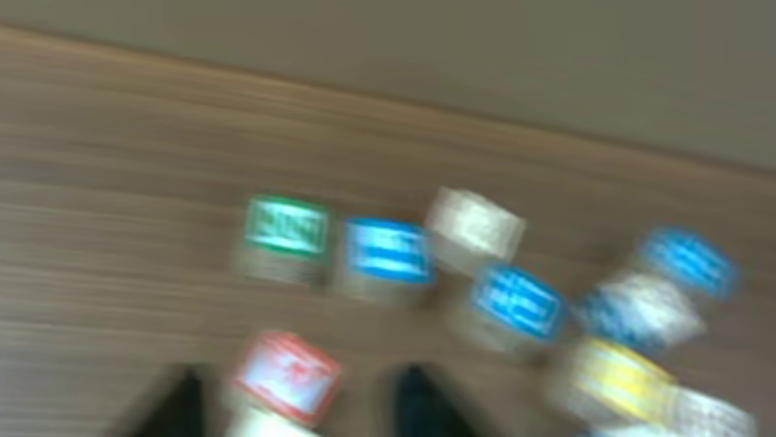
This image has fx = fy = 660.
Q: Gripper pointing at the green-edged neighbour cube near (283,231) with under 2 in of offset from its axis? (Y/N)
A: N.
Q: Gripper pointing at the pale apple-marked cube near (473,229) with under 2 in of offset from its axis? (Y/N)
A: N.
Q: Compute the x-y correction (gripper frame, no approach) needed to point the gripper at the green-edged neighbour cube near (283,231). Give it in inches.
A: Left 0.5 in, down 3.8 in.
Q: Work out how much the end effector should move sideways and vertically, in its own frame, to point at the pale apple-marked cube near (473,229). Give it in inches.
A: Right 3.3 in, down 4.3 in.
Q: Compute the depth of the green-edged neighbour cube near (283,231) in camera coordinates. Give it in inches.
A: ~12.4 in.
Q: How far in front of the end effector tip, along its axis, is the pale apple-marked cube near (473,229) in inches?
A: ~8.7 in.
